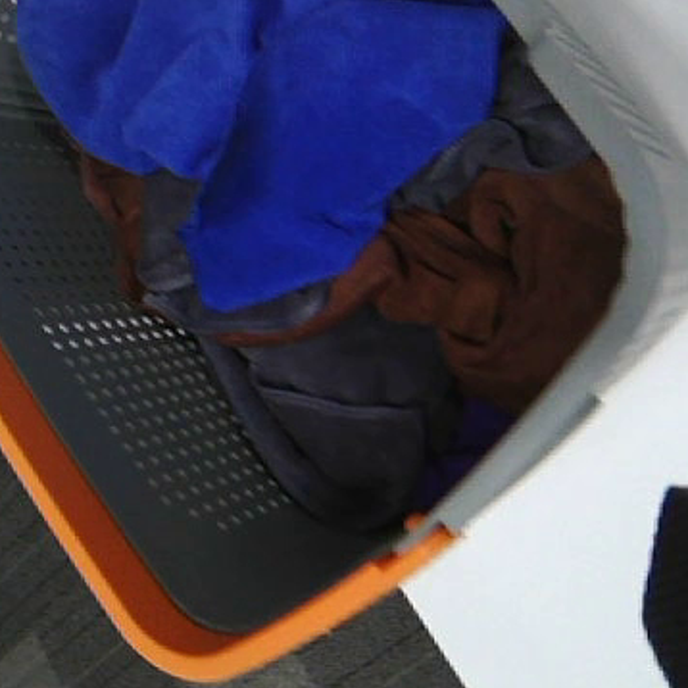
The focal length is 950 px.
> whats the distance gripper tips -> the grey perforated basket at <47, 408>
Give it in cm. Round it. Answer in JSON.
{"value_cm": 31}
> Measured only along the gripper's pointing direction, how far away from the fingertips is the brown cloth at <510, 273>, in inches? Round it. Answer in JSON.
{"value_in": 12}
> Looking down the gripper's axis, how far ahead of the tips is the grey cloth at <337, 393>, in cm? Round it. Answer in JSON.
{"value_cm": 30}
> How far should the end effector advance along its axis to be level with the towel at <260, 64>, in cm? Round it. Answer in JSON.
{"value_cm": 36}
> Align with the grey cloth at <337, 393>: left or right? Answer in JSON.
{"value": "right"}
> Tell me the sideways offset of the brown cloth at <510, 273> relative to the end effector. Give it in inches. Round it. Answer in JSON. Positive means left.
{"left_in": -4}
